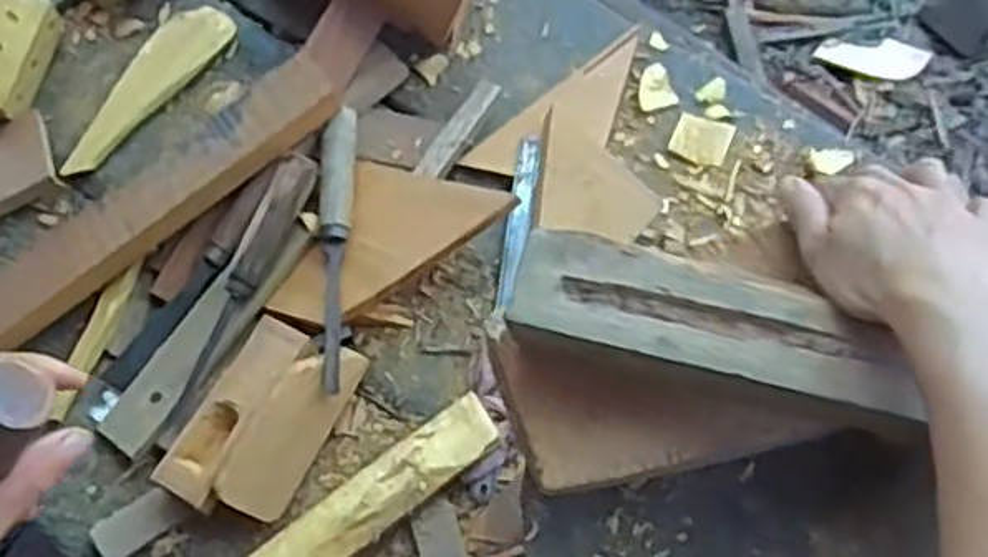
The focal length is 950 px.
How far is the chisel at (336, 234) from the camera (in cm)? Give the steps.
Edge pixels: (341, 106), (331, 395)
True size ≈ 23.0 cm
Size in the image = √((341 - 331)² + (395 - 106)²) = 289 px
Distance from the camera = focal length · true size / size in the image = 950 · 23.0 / 289 = 75.6 cm
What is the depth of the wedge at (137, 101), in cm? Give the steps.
Edge pixels: (59, 173), (221, 11)
True size ≈ 20.5 cm
Size in the image = √((221 - 59)² + (173 - 11)²) = 229 px
Distance from the camera = focal length · true size / size in the image = 950 · 20.5 / 229 = 85.0 cm
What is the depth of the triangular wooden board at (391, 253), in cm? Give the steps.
Edge pixels: (268, 311), (458, 183)
True size ≈ 18.4 cm
Size in the image = √((458 - 268)² + (311 - 183)²) = 229 px
Distance from the camera = focal length · true size / size in the image = 950 · 18.4 / 229 = 76.3 cm
